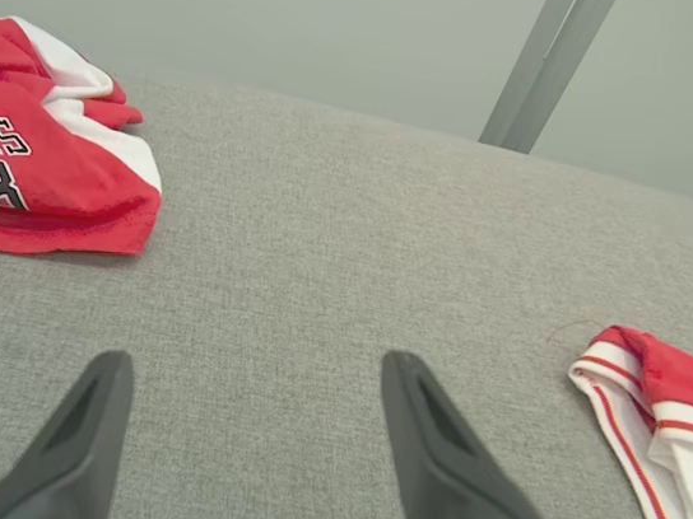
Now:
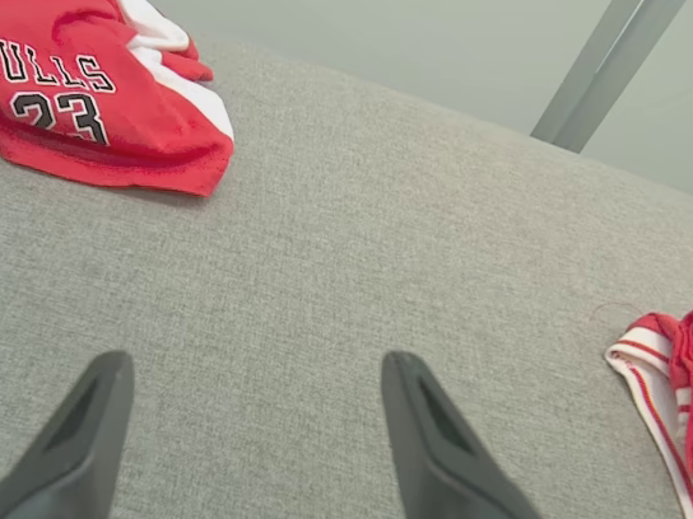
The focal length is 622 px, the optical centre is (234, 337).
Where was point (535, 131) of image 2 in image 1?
[484, 133]
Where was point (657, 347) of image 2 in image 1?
[620, 363]
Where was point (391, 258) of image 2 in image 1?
[335, 298]
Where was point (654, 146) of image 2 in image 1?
[604, 133]
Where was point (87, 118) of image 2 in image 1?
[1, 186]
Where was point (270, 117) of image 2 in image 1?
[204, 155]
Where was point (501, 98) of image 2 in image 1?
[449, 99]
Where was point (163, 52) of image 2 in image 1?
[85, 101]
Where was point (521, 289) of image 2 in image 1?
[472, 315]
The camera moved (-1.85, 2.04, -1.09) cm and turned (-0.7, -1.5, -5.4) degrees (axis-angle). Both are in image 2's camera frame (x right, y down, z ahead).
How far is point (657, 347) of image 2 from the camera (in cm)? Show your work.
Same point in image 1: (620, 363)
Lens distortion: too large to triangulate
Estimated depth ≈ 26.9 cm
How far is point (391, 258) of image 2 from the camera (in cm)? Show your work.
Same point in image 1: (335, 298)
Lens distortion: small
Corrected for the turn = (335, 298) rotated by (0.7, 1.5, 5.4) degrees = (355, 301)
Disparity in y = 301 − 258 = 43 px
Pixels from centre = 301 − 337 = -36 px
Depth = (focal length × move down − pixels from centre × move ahead) ÷ disparity = (622 × 2.04 − (-36) × (-1.09)) ÷ 43 = (1268.88 − 39.24) ÷ 43 = 1229.64 ÷ 43 = 28.6 cm
